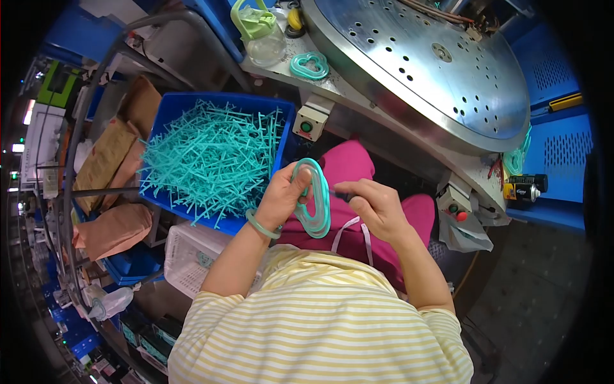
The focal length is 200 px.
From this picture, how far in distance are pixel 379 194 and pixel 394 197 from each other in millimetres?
28

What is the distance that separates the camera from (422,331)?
173 millimetres

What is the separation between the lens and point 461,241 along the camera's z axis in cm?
67.9

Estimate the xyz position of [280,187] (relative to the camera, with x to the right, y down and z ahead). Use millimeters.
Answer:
(-29, -18, 317)

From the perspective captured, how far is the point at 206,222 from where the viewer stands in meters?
0.71

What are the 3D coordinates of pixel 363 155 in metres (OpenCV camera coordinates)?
(0.189, -0.125, 0.542)

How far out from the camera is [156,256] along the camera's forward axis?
129.8 centimetres

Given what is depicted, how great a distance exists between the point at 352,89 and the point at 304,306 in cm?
53.6

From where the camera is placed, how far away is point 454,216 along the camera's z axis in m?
0.51

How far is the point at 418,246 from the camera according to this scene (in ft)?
0.90

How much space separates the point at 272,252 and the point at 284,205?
0.17 meters

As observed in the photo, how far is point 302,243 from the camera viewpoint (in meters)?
0.42

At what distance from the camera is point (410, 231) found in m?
0.28

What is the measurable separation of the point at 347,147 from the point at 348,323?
46.2 centimetres

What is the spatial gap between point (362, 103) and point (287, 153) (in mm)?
509

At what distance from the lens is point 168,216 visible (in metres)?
1.59

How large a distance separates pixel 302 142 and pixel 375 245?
0.72m

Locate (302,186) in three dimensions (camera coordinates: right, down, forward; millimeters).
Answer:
(5, -19, 299)
